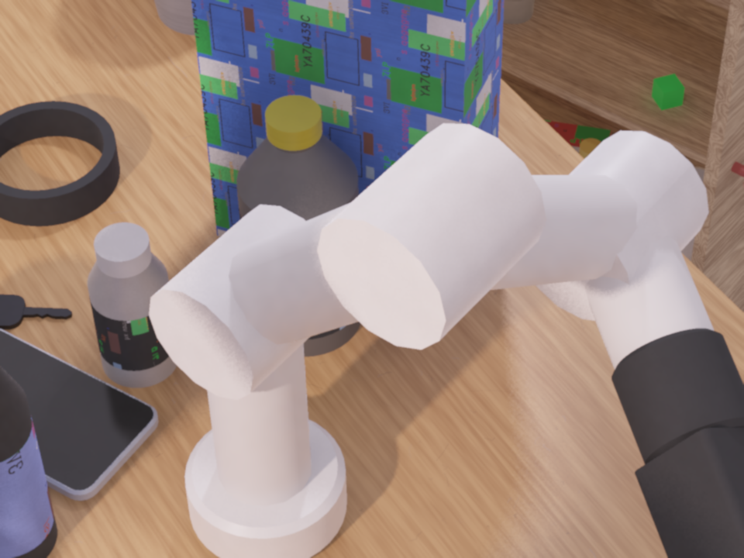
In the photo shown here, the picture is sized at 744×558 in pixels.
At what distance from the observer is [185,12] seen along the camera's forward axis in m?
1.277

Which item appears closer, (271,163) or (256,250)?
(256,250)

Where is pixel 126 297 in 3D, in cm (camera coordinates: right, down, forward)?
(-13.4, 1.0, 102.4)

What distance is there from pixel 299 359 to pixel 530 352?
217 millimetres

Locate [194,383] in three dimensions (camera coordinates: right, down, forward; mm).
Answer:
(-102, 60, 1077)

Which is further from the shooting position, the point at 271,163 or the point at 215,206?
the point at 215,206

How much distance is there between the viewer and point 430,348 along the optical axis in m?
1.092

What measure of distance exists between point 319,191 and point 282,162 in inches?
1.01

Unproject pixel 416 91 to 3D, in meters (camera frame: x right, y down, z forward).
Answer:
(0.024, -0.101, 1.008)

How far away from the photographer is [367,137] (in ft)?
3.435

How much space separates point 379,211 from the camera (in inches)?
28.90

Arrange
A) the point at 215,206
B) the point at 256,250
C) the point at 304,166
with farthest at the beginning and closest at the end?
the point at 215,206
the point at 304,166
the point at 256,250

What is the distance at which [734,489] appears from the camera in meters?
0.819

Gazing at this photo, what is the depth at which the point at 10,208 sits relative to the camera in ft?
3.808

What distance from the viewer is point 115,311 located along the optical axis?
102.9 centimetres

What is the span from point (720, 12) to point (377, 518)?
1.482 meters

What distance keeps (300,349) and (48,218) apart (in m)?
0.310

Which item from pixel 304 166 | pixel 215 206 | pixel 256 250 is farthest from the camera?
pixel 215 206

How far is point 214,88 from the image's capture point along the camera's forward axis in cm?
106.7

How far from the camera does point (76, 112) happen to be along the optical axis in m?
1.204

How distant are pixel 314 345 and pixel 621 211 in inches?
10.79

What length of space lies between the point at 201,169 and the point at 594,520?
36.1cm
